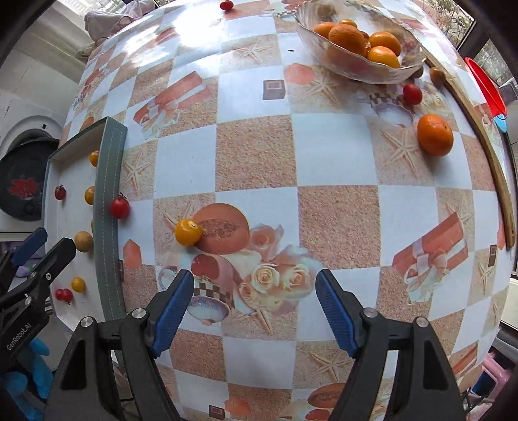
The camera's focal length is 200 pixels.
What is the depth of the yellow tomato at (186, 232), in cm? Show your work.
Real size: about 2.2 cm
Edges: (178, 243), (195, 221)
Size in pixels = sqrt((195 - 178)^2 + (243 - 221)^2) = 28 px
Depth = focal length * real size / size in pixels = 200 * 2.2 / 28 = 15.7 cm
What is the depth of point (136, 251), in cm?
17.7
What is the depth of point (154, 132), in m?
0.177
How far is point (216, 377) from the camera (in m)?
0.157
